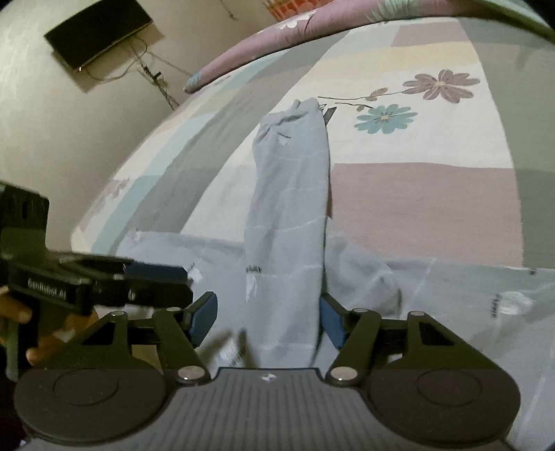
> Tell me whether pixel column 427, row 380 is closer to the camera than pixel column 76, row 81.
Yep.
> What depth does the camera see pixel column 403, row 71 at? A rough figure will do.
12 inches.
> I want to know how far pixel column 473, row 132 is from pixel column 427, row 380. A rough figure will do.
10 inches.
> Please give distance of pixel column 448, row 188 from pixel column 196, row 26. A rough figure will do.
97 inches.
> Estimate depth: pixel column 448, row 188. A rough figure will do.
7 inches.
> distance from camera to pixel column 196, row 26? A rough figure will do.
64 inches.
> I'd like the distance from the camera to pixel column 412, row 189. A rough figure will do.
7 inches.
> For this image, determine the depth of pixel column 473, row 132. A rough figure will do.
7 inches.
